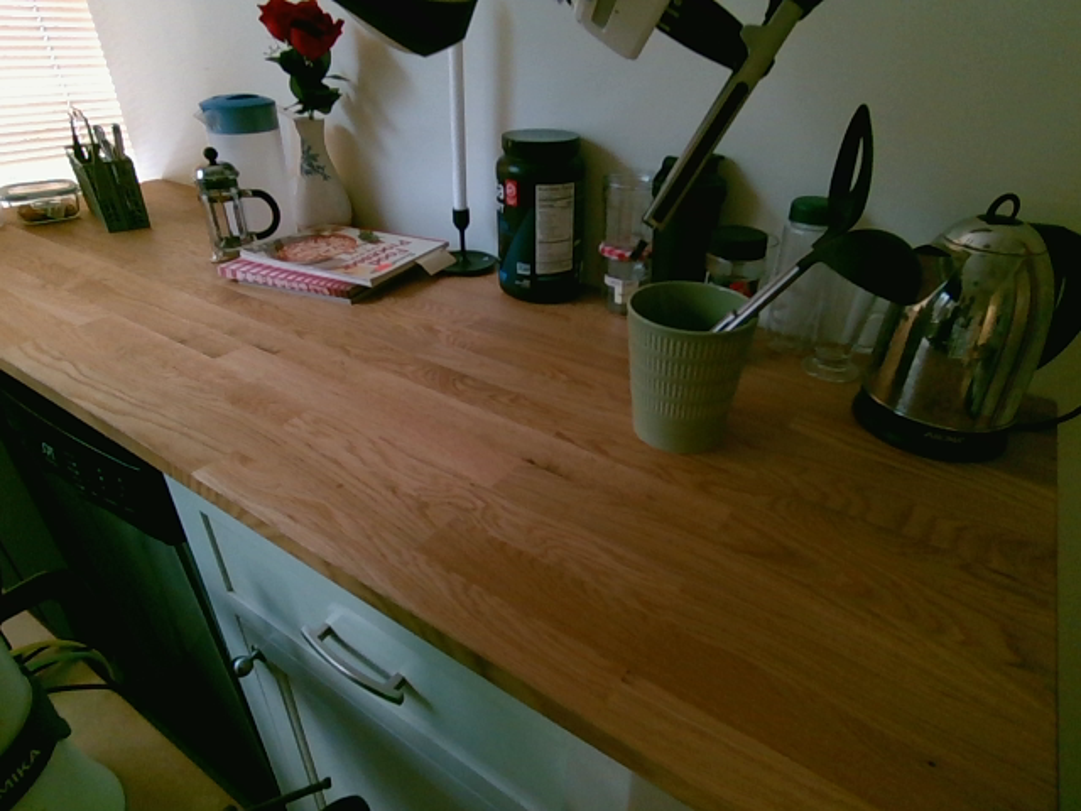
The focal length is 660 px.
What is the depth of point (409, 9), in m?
0.462
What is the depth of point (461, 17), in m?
0.487
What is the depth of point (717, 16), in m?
0.539
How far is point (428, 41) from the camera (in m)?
0.485
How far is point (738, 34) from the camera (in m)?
0.546
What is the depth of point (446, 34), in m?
0.485
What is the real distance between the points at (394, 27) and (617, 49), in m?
0.257
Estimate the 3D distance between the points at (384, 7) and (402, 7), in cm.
1.3
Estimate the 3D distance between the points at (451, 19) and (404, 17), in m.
0.036
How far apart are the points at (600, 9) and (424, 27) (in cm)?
19.8
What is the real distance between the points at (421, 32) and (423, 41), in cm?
0.9
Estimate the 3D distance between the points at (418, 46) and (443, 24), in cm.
2.5
